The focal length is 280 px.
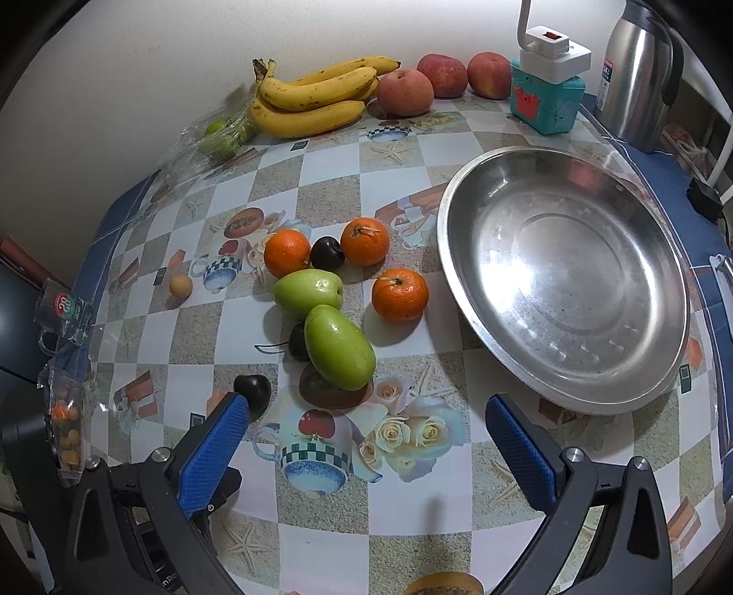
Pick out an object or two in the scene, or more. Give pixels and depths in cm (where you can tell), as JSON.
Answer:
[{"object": "teal box", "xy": [548, 103]}, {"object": "steel dish", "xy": [564, 275], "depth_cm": 18.3}, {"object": "steel kettle", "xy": [637, 78]}, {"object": "dark plum", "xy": [253, 389], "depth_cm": 18.2}, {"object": "green mango", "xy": [339, 348], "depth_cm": 16.1}]

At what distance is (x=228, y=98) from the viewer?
357mm

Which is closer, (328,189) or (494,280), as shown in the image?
(494,280)

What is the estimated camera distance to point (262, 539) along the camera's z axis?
15.3cm

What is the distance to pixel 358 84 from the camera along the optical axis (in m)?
0.27

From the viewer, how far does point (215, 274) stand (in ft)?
0.86

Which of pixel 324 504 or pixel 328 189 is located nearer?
pixel 324 504

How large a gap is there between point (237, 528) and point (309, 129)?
0.44 meters

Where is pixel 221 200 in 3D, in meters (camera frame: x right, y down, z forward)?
(-0.185, -0.148, 0.308)

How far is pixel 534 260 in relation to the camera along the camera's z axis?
0.632ft

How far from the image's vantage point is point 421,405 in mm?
174

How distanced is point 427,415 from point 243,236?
0.812 ft

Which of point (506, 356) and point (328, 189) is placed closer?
point (506, 356)

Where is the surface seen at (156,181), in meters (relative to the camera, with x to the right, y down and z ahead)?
(-0.441, -0.281, 0.422)

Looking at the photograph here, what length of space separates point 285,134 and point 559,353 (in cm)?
40.1

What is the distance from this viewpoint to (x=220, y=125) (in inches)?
14.60

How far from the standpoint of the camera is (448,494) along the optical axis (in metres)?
0.15

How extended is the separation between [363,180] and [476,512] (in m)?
0.30
